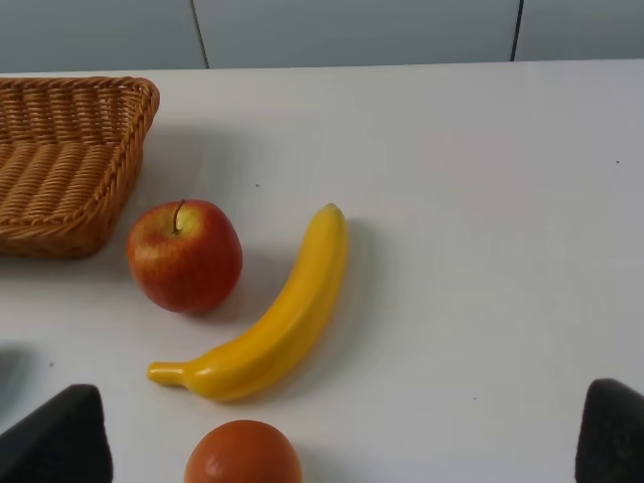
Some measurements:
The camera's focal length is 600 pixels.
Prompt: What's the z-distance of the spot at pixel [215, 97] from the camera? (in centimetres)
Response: Its depth is about 63.4 cm.

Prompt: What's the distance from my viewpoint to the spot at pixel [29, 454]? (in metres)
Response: Its depth is about 0.091 m.

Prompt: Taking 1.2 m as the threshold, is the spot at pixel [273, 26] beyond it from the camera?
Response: no

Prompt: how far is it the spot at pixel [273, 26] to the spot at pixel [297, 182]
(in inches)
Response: Around 11.5 in, point to point.

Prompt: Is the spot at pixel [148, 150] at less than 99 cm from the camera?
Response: yes

